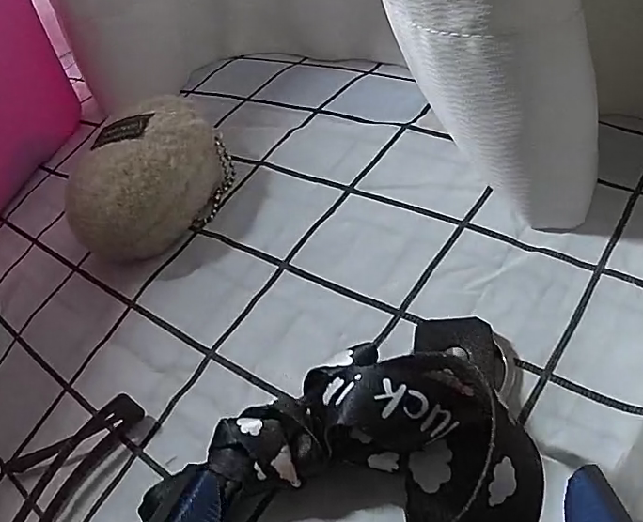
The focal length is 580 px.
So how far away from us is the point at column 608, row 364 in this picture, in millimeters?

Roughly 137 millimeters

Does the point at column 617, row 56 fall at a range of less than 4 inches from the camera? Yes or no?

No

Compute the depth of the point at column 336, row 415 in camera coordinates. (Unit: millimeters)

Roughly 128 millimeters

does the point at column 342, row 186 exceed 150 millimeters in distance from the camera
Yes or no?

Yes

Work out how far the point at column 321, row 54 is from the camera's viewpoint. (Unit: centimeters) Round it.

Roughly 29 centimeters

